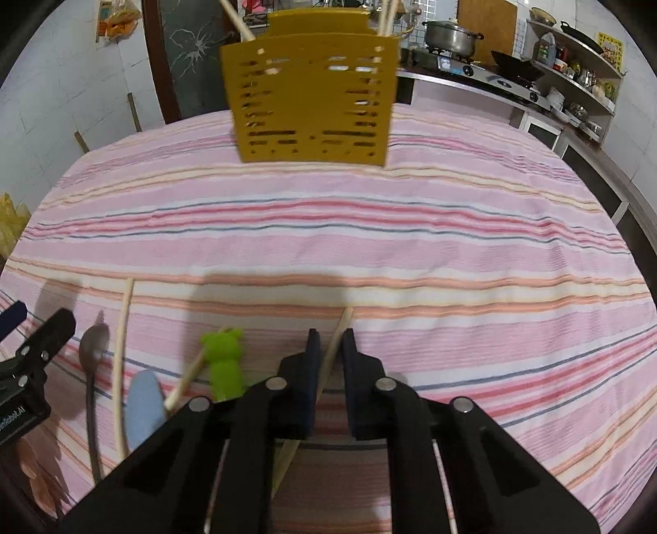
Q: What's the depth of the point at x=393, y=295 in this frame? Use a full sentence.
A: The distance from the camera to the point at x=393, y=295 comes out to 14.3cm.
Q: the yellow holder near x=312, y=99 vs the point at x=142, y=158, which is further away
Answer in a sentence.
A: As for the yellow holder near x=312, y=99 and the point at x=142, y=158, the farther away is the point at x=142, y=158.
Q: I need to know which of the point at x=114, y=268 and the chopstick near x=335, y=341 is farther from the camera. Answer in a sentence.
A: Of the point at x=114, y=268 and the chopstick near x=335, y=341, the more distant from the viewpoint is the point at x=114, y=268.
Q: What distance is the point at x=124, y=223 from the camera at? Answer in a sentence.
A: Seen from the camera, the point at x=124, y=223 lies at a depth of 18.7cm.
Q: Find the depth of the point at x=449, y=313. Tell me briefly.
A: The camera is separated from the point at x=449, y=313 by 13.5cm.
